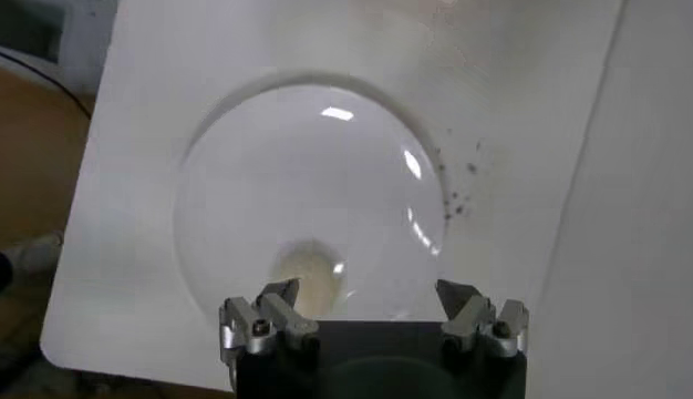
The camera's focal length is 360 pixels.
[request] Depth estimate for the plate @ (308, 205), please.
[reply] Close to 0.437 meters.
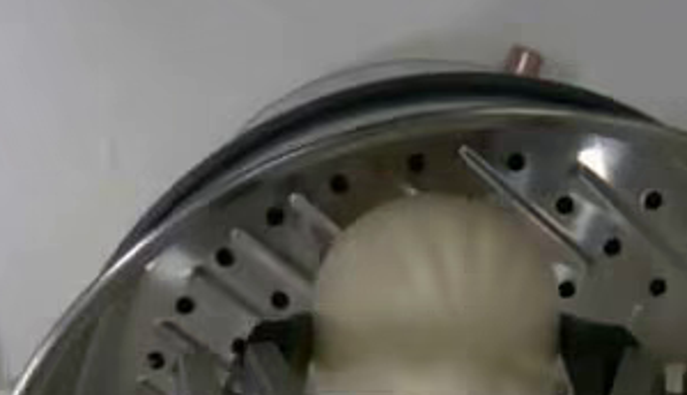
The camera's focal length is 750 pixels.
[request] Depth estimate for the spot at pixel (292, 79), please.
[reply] Close to 0.397 meters.
